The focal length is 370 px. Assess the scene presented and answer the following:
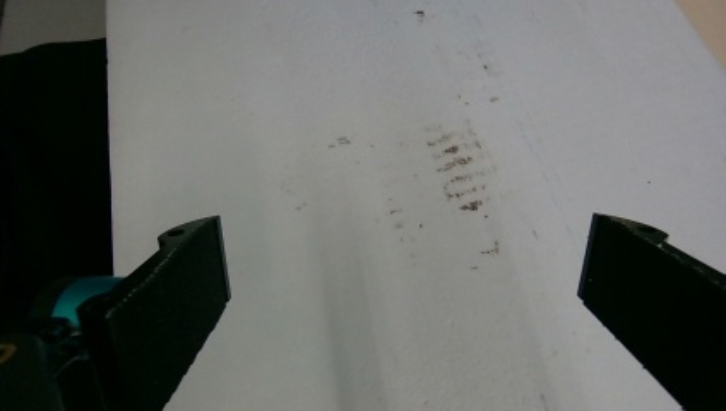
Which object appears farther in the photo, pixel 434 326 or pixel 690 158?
pixel 690 158

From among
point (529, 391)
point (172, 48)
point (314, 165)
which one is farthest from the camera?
point (172, 48)

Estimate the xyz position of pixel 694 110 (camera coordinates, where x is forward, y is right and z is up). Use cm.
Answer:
(30.3, 27.2, 7.7)

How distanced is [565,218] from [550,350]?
9.1cm

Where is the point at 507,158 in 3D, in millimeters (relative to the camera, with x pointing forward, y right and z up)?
(276, 108, 35)

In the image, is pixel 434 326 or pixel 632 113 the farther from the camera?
pixel 632 113

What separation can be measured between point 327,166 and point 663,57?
0.308 metres

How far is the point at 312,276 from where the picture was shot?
0.240 m

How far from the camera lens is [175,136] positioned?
270 mm

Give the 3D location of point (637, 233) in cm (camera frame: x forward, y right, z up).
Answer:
(7.9, 5.9, -0.6)

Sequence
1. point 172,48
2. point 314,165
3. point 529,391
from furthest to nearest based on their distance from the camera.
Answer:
point 172,48 → point 314,165 → point 529,391

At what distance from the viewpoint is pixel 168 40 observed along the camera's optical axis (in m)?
0.300

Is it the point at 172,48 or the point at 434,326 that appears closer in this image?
the point at 434,326

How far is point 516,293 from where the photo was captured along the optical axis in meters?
0.242

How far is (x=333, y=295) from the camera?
236 millimetres

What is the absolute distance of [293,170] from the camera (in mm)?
265

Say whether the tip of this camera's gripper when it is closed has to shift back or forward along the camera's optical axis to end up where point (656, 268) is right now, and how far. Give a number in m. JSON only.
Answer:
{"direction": "back", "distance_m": 0.039}

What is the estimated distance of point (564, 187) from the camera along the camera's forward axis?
27.1 cm

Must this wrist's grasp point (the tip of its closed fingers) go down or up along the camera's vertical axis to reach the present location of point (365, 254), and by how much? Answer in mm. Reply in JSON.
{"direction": "down", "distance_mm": 26}

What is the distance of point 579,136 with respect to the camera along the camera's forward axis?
28.7 centimetres

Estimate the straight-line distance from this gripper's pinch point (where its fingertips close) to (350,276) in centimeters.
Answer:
13.5

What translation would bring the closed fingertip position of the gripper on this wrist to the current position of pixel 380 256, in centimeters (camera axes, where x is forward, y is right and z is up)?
(13.4, 0.3, -2.7)

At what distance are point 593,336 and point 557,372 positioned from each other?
3.5 centimetres

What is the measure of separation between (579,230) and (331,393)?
199 mm

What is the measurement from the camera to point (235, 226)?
0.249 metres

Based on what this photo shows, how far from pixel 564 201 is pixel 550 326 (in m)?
0.090

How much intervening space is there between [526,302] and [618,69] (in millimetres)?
222
